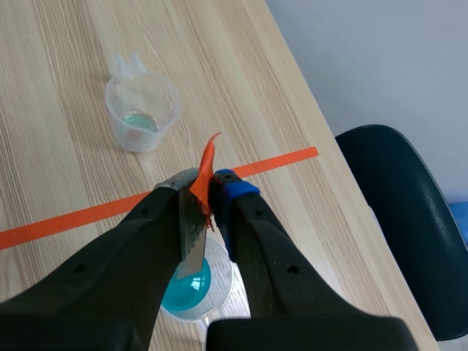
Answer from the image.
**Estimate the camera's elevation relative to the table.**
16.3 inches

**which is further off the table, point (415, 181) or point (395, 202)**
point (415, 181)

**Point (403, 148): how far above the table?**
2.6 inches

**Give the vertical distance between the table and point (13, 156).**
0.0 inches

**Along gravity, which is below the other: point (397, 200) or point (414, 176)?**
point (397, 200)

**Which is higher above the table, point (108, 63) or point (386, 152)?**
point (386, 152)

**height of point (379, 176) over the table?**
0.8 inches

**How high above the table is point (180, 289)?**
0.8 inches

